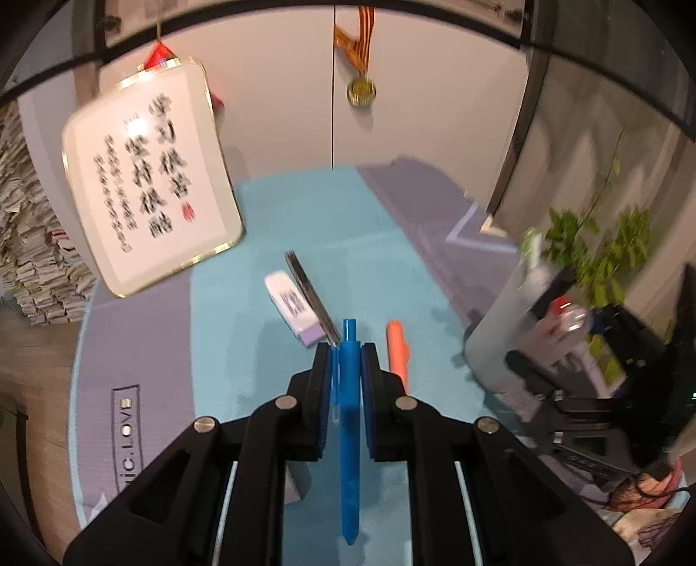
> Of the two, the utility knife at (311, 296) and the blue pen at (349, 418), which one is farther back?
the utility knife
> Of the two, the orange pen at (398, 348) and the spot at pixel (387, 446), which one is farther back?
the orange pen at (398, 348)
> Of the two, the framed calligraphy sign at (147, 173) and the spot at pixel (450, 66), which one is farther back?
the spot at pixel (450, 66)
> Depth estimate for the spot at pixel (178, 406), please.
about 17.3 centimeters
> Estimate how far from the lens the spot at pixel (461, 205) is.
about 36.3 centimeters
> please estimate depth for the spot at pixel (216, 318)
about 23.0 centimeters
